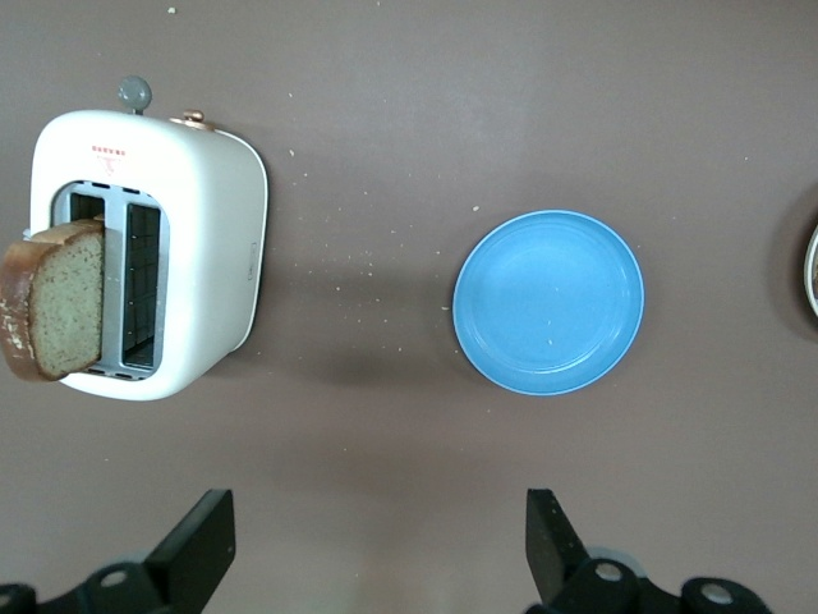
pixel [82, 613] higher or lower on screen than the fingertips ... lower
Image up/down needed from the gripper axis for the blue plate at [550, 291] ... up
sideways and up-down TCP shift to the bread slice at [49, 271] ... left 22.6 centimeters, then up 7.5 centimeters
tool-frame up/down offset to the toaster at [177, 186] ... up 13.6 centimeters
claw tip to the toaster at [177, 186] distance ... 29.3 centimeters
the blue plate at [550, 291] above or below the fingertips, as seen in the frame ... above
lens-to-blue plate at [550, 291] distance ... 52.8 centimeters
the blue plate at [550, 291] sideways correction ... right 15.6 centimeters
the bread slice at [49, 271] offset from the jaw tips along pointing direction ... 16.1 centimeters
